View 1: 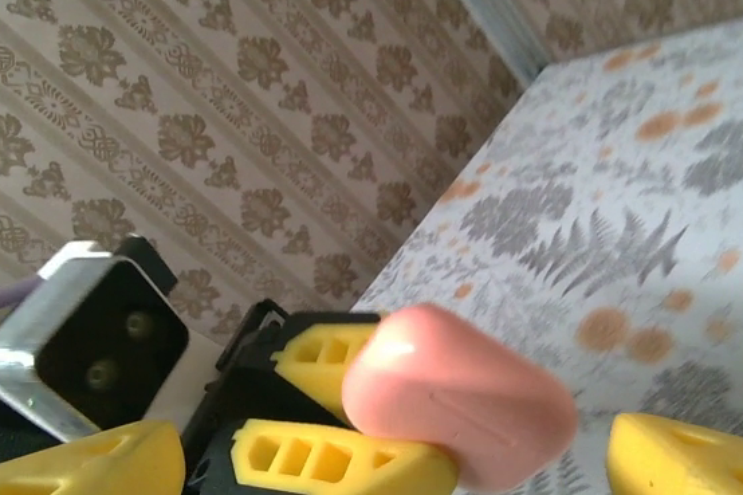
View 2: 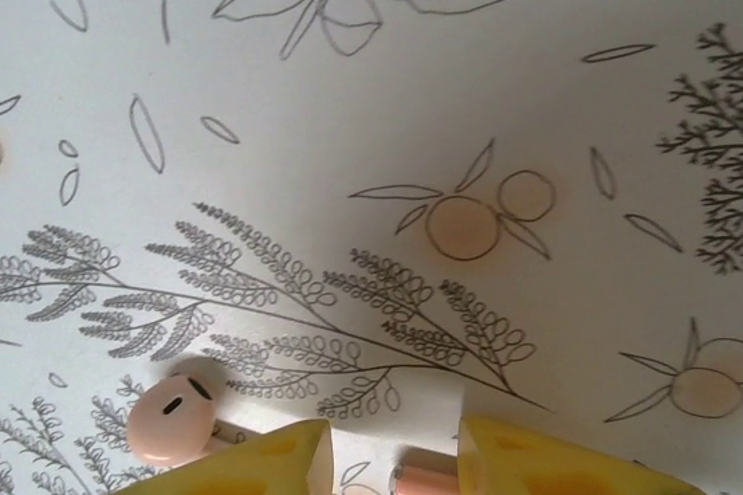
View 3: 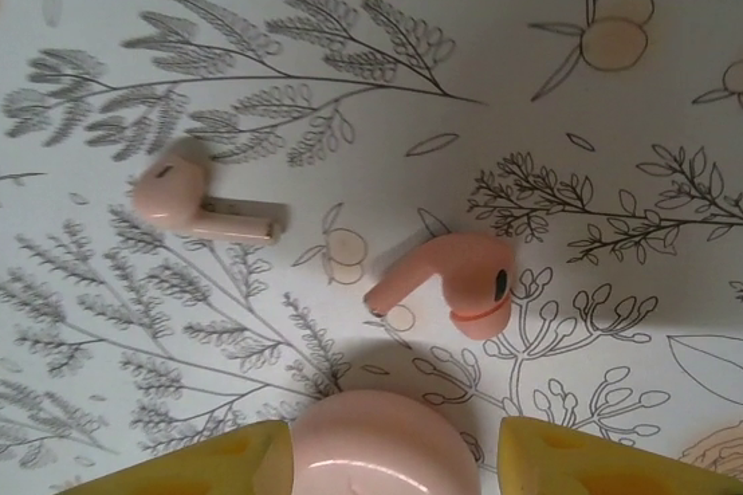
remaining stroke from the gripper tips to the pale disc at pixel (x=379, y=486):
10 mm
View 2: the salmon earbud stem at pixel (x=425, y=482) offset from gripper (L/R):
6 mm to the right
